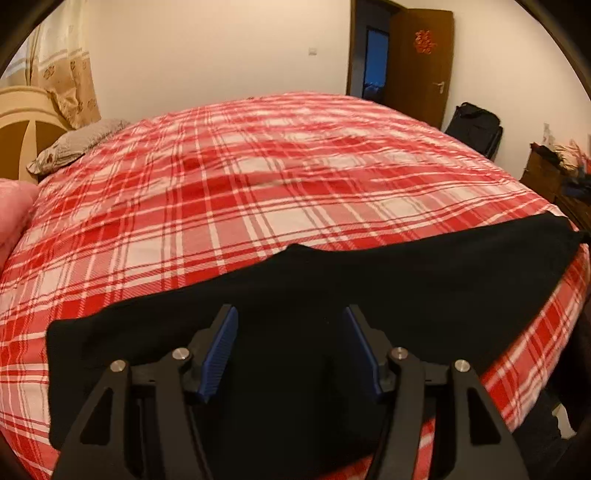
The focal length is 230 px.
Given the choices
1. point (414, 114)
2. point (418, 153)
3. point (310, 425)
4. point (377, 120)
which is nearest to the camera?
point (310, 425)

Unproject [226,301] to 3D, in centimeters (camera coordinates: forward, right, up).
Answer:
(15.5, -4.5, -3.5)

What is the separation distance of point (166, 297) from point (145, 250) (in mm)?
94

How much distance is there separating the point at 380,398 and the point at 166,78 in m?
2.26

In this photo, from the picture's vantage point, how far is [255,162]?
0.36m

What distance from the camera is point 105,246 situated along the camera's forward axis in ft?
0.71

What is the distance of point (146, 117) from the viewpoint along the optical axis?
4.748 ft

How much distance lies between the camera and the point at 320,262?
18.5cm

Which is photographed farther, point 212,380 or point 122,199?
point 122,199

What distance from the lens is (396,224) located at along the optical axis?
0.863 ft

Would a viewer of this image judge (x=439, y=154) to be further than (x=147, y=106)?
No

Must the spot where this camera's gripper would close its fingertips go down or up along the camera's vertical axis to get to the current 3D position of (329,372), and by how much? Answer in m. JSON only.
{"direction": "down", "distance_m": 0.041}

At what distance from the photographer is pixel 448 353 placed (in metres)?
0.13

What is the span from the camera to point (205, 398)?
6.1 cm

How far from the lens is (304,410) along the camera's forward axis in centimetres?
10.9

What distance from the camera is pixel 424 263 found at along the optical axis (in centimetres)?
19.4

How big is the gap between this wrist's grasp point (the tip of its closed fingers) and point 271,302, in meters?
0.03

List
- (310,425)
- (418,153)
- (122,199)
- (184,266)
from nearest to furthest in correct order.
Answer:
(310,425), (184,266), (122,199), (418,153)

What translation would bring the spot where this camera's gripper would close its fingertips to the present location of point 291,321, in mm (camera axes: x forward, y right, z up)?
(20, 3, -14)

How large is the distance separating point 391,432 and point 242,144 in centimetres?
49.8

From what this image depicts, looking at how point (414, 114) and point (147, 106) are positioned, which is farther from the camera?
point (414, 114)

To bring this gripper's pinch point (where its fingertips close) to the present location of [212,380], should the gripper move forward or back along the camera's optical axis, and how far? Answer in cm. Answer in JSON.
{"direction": "back", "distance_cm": 6.0}

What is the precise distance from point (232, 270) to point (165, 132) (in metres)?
0.68

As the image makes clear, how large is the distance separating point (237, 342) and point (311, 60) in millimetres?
2572

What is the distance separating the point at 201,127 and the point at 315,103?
634 mm

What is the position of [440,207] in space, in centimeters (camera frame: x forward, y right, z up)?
(29.3, 23.8, 7.0)

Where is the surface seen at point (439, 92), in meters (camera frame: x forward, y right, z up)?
(1.631, 1.702, 1.790)
